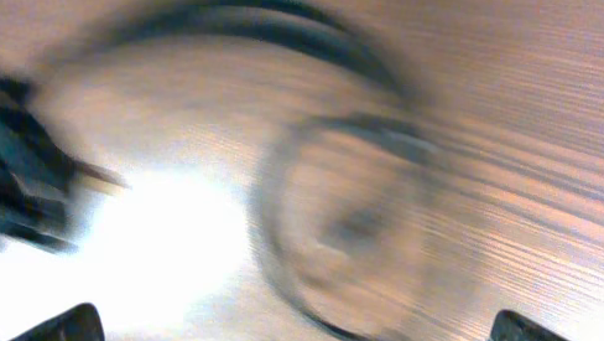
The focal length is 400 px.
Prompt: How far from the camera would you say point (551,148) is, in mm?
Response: 189 millimeters

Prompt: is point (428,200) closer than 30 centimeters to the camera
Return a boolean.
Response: true

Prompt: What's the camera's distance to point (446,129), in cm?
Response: 21.1 centimeters

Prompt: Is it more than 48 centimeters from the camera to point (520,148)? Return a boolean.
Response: false

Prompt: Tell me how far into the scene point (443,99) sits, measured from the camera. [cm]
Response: 21.1 centimeters

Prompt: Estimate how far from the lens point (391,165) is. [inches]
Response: 8.8 inches

